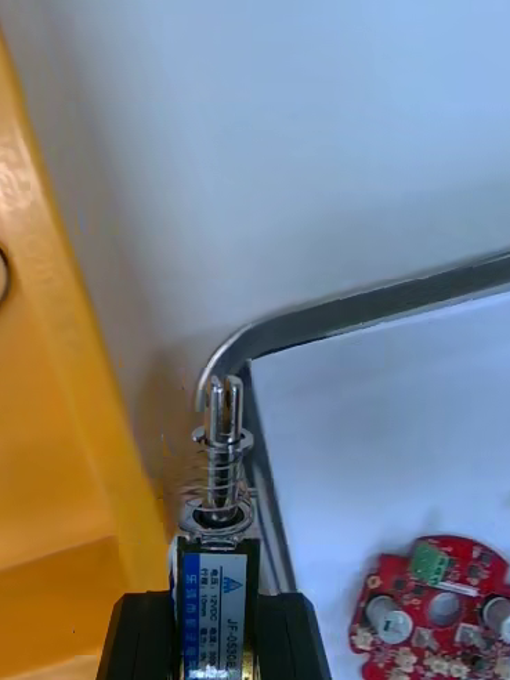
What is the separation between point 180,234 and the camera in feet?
0.737

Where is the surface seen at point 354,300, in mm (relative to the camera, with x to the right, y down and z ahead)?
(38, -15, 211)

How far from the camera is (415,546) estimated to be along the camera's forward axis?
0.269 metres

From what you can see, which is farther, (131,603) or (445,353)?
(445,353)

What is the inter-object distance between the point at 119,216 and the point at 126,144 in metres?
0.028

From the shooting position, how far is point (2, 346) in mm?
220

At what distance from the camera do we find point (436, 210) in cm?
24.2

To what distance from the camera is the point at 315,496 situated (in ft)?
0.842

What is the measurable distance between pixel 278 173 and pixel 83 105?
0.268 feet

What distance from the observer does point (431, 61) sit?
0.229 meters

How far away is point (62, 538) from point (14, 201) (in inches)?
6.33

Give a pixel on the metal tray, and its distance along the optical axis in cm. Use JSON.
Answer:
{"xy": [313, 319], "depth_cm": 21.1}

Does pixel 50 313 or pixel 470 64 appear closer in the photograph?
pixel 50 313

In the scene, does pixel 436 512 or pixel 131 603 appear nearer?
pixel 131 603

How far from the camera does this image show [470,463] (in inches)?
10.52

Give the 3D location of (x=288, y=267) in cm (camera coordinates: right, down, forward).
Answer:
(1.4, -3.1, 23.5)

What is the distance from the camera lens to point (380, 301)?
213 millimetres

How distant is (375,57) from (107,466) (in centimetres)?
19.0
